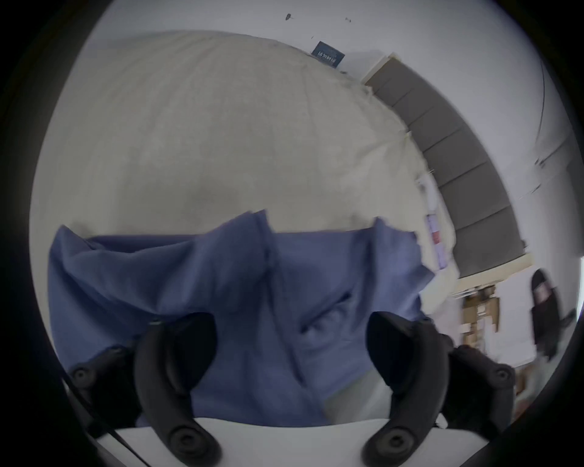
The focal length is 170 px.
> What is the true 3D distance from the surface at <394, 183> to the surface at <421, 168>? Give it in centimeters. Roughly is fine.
31 centimeters
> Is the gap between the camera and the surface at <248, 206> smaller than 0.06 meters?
no
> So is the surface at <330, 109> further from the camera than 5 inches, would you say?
yes
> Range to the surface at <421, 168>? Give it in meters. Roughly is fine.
0.46 meters
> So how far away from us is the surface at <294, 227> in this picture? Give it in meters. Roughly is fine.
0.16 meters
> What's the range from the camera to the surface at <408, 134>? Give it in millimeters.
529 millimeters
